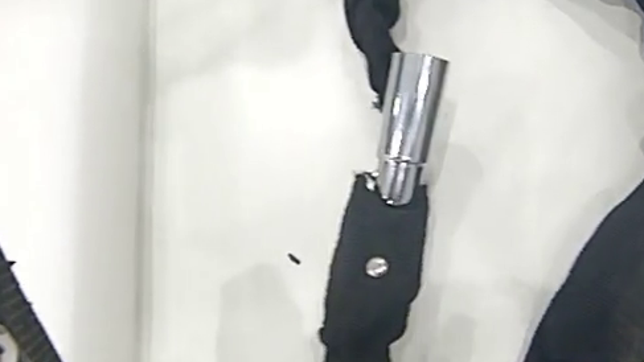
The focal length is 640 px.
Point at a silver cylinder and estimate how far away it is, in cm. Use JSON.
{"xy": [406, 119], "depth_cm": 19.5}
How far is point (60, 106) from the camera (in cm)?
22.0
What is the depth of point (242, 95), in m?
0.256
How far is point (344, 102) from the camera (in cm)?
24.5
